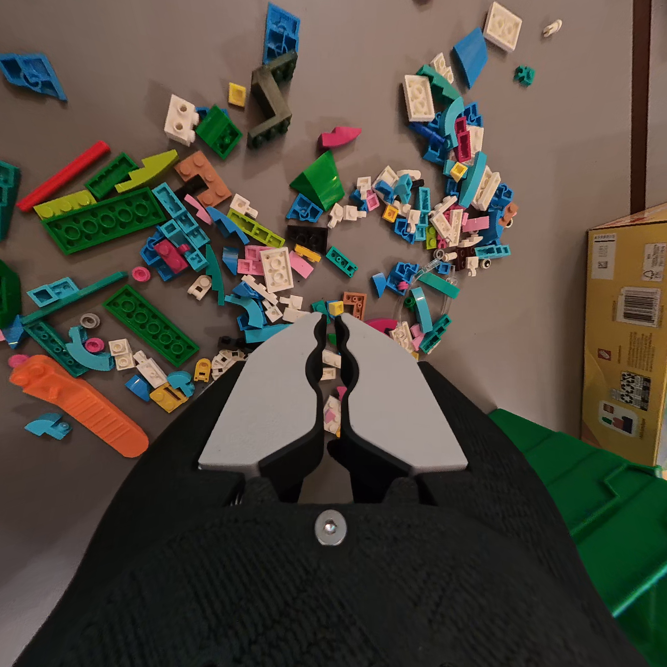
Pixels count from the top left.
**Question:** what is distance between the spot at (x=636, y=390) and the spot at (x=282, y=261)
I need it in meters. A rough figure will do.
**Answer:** Around 0.32m.

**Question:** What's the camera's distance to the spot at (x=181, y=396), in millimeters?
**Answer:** It's about 165mm away.

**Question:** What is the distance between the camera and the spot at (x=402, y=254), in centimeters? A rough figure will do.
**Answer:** That's 19cm.

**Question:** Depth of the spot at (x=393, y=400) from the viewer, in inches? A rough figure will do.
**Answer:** Looks like 3in.

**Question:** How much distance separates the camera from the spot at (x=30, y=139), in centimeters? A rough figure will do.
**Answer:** Its depth is about 12cm.

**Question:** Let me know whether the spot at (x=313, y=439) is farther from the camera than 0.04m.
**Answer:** yes

